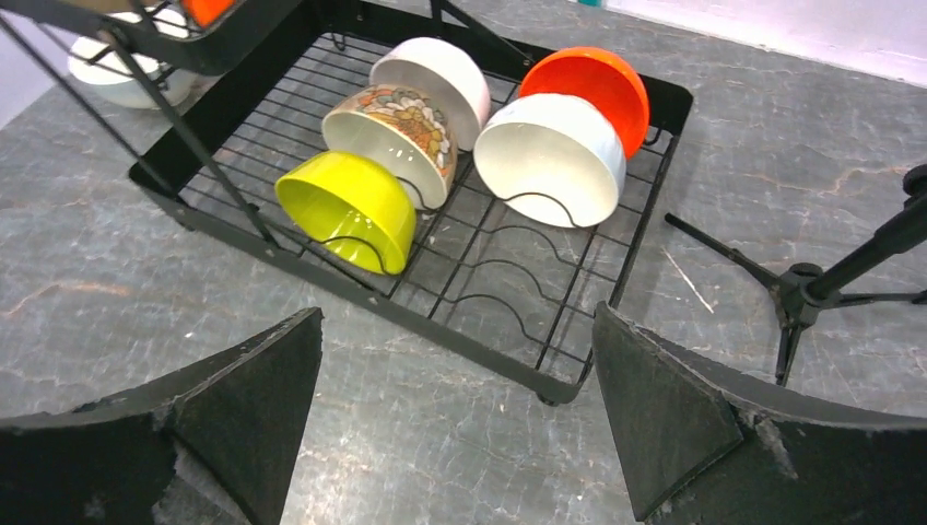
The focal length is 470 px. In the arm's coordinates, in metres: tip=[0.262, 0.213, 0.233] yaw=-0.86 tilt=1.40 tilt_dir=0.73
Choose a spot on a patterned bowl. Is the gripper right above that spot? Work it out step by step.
Patterned bowl: pixel (384, 126)
Spot straight below the gripper: (477, 437)
Gap right in the image: about -0.067 m
Gap up in the image: about 0.211 m
Image right, in the arm's axes = (cos(yaw), sin(yaw)) = (cos(-0.86), sin(-0.86)) = (0.652, -0.758)
Image up, in the arm's axes = (-sin(yaw), cos(yaw)) = (0.758, 0.652)
Move = gap right * image right + gap up * image up = -0.067 * (0.652, -0.758) + 0.211 * (0.758, 0.652) = (0.116, 0.188) m
Goal = tip + move = (0.262, 0.213) + (0.116, 0.188) = (0.378, 0.401) m
Length of the move = sqrt(0.116^2 + 0.188^2) = 0.221 m
Lined up (within 0.02 m)? 0.221 >= 0.02, so no
